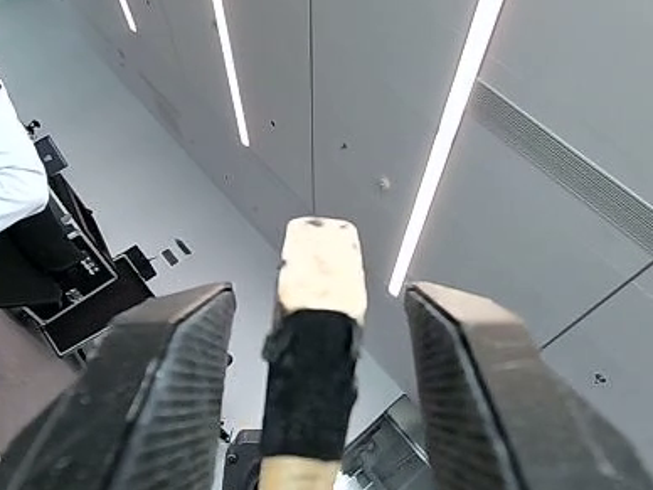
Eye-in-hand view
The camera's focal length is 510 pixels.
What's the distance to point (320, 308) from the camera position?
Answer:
About 9.0 cm
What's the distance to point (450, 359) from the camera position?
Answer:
About 7.7 cm
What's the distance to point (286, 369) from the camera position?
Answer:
About 8.3 cm
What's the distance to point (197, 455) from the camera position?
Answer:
About 8.1 cm
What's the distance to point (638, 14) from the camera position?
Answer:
About 181.8 cm
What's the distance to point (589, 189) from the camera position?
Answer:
About 237.1 cm
